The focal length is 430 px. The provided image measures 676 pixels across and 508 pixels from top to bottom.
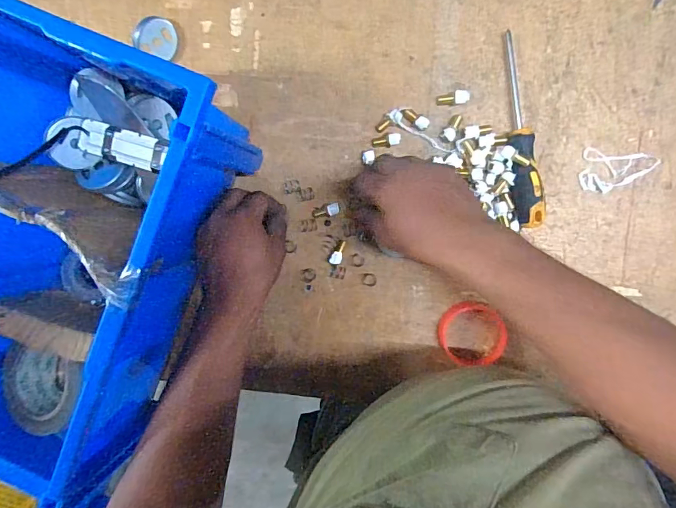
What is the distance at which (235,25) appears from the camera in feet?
1.552

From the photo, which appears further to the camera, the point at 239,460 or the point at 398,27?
the point at 239,460

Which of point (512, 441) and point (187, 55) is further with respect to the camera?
point (187, 55)

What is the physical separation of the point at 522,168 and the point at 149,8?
0.435 metres

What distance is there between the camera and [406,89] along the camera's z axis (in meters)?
0.455

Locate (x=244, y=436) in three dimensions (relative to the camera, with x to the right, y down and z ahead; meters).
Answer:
(-0.285, 0.555, 1.317)

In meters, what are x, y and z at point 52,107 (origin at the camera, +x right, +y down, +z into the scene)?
(-0.275, -0.141, 0.417)

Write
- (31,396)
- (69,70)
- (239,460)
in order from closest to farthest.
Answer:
(69,70), (31,396), (239,460)

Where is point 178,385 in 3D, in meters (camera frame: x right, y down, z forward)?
(-0.136, 0.112, 0.369)

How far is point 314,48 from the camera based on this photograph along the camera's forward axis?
46.3 cm

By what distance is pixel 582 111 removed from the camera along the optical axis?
1.437 feet

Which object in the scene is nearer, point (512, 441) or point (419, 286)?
point (512, 441)

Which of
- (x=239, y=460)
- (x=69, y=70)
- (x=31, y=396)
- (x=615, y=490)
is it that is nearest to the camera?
(x=615, y=490)

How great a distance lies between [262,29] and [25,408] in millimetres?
480

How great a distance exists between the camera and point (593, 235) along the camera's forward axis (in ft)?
1.475

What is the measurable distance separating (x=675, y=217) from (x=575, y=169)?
10.9 cm

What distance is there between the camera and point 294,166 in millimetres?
478

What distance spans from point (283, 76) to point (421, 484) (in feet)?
1.341

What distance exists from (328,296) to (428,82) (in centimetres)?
25.3

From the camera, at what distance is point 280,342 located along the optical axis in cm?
50.0

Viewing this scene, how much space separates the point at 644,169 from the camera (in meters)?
0.435

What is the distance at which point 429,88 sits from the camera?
1.486 ft

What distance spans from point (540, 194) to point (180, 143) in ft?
1.098
